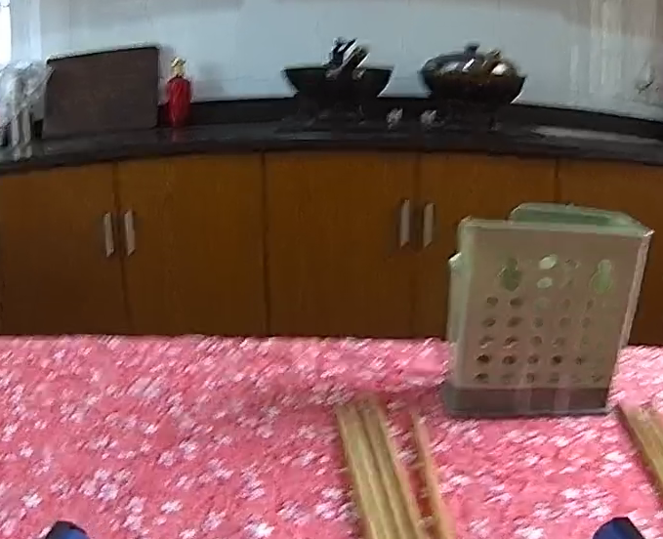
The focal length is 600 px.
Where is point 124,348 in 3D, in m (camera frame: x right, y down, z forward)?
(-0.193, 0.069, 0.534)

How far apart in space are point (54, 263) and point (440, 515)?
1.486m

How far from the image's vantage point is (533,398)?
1.364 ft

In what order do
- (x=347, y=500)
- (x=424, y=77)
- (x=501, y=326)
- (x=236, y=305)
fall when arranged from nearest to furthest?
(x=347, y=500)
(x=501, y=326)
(x=236, y=305)
(x=424, y=77)

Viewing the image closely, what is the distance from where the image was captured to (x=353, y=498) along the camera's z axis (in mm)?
328

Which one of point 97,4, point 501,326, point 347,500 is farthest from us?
point 97,4

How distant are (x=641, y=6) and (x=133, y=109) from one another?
187.6 centimetres

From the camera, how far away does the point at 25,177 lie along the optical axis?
1.466 meters

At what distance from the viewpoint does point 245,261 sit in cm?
155.1

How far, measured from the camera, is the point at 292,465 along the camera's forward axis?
1.194 feet

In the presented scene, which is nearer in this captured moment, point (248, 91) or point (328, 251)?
point (328, 251)

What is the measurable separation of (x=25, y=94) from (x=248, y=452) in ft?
6.356

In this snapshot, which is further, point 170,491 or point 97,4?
point 97,4

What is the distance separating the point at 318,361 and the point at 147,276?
114.9cm

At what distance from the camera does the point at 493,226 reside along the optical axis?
372 mm

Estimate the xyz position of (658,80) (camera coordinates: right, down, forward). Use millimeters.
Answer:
(1229, -769, 1983)

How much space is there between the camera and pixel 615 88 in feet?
6.548

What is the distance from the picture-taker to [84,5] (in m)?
1.887

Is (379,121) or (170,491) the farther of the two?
(379,121)

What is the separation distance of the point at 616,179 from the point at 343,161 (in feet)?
2.450

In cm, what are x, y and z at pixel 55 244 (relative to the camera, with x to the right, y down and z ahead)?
(-75.0, -8.8, 151.9)

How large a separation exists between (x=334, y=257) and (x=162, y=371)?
3.553 ft

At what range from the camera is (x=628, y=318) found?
0.397 m
